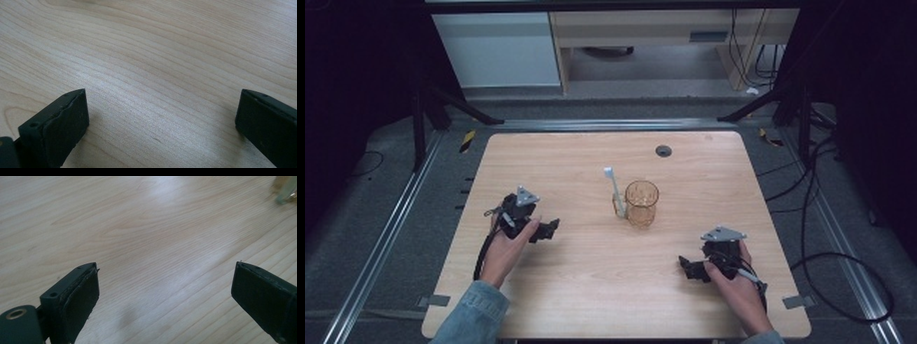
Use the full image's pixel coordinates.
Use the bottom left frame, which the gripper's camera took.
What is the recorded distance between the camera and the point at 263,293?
71 mm

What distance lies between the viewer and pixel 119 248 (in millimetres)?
171

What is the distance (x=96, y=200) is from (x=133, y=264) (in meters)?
0.118

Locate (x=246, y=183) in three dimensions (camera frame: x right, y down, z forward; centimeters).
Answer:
(13.9, -10.7, 21.2)

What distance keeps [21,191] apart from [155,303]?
0.881 ft

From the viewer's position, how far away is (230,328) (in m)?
0.125

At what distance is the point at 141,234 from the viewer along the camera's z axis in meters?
0.179

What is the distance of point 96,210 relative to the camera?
203mm

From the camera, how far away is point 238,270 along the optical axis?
8.6 cm

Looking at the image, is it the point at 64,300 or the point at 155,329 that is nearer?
the point at 64,300

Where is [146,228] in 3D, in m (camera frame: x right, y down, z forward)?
(-0.002, -0.038, 0.183)

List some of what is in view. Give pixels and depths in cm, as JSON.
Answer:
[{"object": "cup", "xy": [285, 191], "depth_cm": 16.9}]

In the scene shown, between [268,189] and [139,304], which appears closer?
[139,304]

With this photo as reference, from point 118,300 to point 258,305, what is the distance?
0.108 meters

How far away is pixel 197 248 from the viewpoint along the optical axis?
0.165m

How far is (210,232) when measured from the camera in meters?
0.174

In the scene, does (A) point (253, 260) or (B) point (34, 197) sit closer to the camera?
(A) point (253, 260)

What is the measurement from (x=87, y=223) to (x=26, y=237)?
78 millimetres
